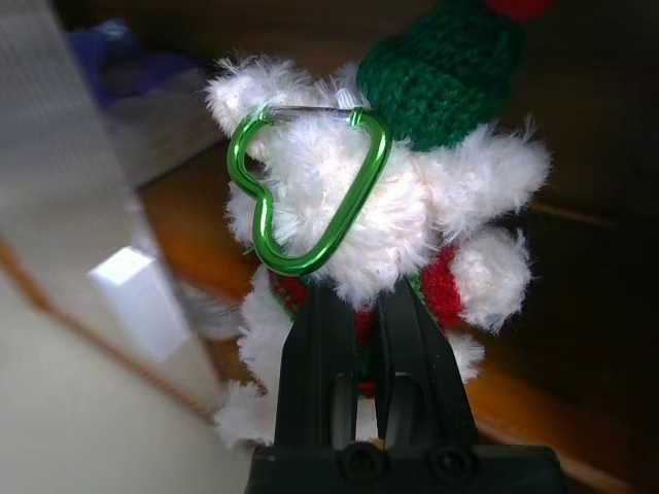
Q: What's the camera depth reading for the surface at (368,172) (centimetres)?
A: 8.2
Q: Guess how far the surface at (320,180) is from the lens. Measure in centimetres.
A: 8.6
Q: Estimate the distance between the camera and the green heart clip seen at (309,196). Measure in centimetres.
A: 8.8
